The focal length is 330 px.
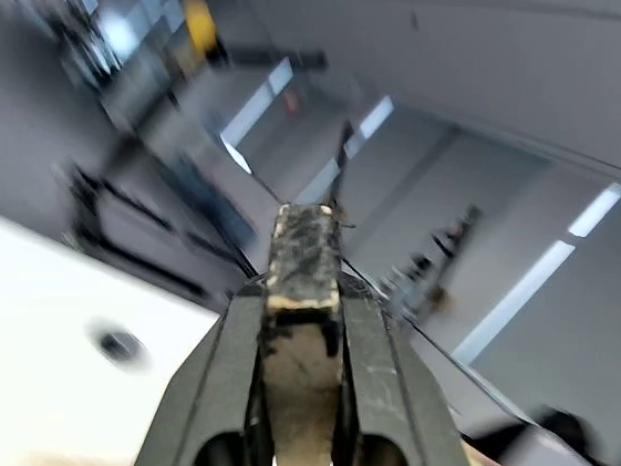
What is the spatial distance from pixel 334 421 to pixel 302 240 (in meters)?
0.037

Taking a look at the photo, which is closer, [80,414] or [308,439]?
[308,439]

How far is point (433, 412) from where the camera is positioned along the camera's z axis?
0.054 meters

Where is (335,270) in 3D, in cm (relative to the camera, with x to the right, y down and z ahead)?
(0.5, 0.7, 6.4)

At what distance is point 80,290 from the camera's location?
1.158ft

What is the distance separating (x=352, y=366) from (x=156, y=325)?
400mm

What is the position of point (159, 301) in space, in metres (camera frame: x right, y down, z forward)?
(-0.203, 0.093, 0.450)

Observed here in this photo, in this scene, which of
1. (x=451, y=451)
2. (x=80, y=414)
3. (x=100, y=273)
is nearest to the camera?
(x=451, y=451)

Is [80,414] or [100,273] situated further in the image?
[100,273]

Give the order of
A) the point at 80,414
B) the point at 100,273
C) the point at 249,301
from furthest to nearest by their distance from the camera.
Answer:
the point at 100,273 > the point at 80,414 > the point at 249,301

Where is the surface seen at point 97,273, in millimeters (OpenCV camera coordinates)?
(-251, 49, 398)

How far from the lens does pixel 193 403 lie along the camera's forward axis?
0.183ft

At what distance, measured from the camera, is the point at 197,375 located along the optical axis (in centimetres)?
6.0

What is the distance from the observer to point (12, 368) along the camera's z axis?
0.767 feet

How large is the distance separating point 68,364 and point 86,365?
0.015 m

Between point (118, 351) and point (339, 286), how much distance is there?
338mm

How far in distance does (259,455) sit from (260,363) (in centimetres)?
1.5

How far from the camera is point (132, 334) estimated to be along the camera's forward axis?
1.168 feet

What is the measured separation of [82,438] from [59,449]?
0.019 m

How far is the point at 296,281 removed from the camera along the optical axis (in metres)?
0.062

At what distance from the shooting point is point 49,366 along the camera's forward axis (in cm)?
25.5

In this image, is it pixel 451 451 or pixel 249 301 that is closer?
pixel 451 451

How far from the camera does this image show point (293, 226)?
0.074m
